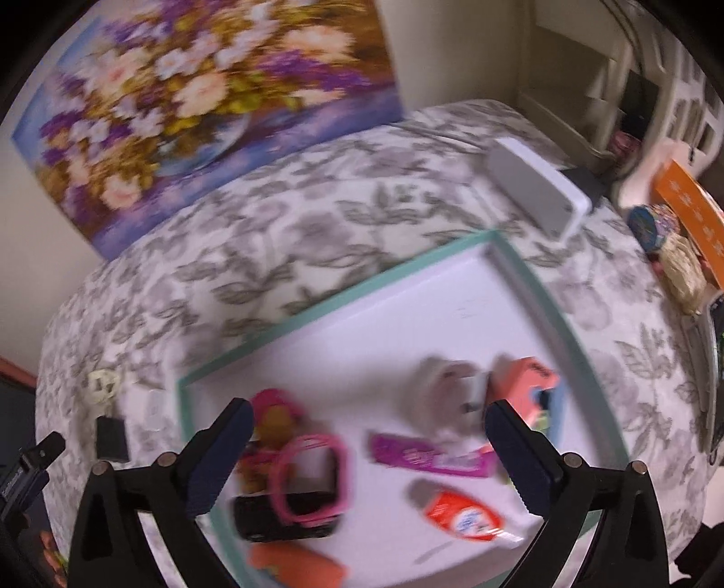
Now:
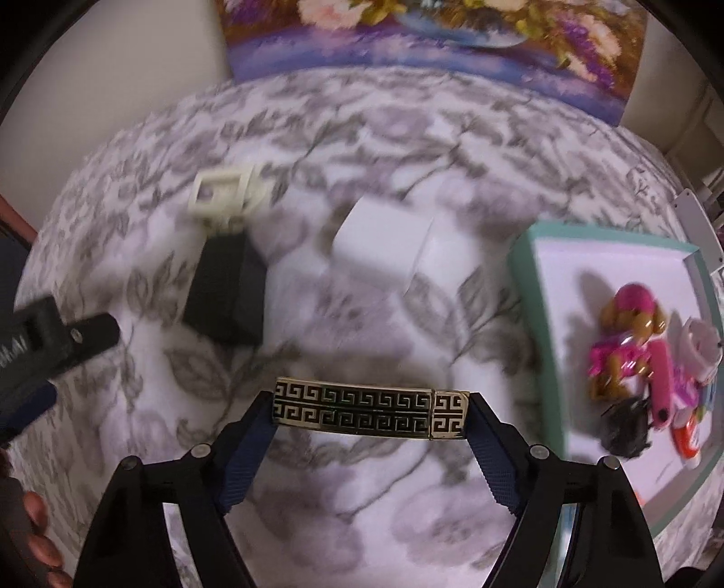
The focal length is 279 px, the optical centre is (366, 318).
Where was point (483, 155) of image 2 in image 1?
[198, 302]
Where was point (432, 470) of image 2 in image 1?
hidden
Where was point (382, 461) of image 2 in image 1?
hidden
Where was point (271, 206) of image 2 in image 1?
[121, 386]
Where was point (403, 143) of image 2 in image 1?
[161, 317]
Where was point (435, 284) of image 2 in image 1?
[171, 422]
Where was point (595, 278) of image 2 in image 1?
[264, 384]
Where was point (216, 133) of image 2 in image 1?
[100, 325]
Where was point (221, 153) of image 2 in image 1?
[103, 344]
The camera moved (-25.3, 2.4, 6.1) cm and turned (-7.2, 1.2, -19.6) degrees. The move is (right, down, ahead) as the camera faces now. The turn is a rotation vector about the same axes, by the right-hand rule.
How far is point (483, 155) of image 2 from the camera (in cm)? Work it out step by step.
In image 1: (198, 302)
Lens distortion: too large to triangulate
Estimated depth: about 18.0 cm
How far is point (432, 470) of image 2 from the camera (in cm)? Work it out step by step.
In image 1: hidden, so can't triangulate
Estimated depth: about 12.1 cm
